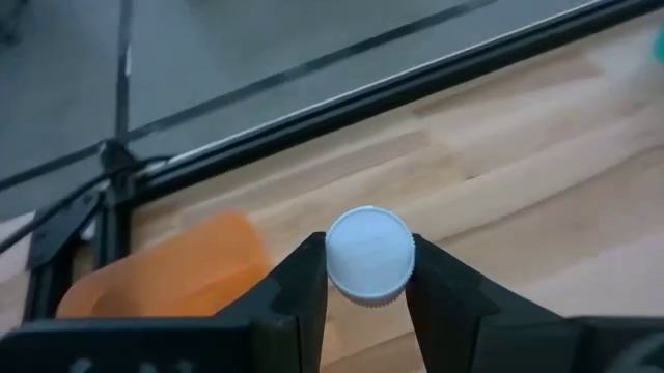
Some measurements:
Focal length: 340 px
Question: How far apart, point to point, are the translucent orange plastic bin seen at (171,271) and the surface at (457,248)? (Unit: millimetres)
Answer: approx. 195 mm

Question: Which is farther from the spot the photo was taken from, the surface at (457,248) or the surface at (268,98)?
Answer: the surface at (268,98)

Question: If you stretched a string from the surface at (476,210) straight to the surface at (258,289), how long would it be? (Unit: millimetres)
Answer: approx. 222 mm

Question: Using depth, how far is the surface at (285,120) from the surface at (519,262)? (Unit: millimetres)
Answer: approx. 220 mm

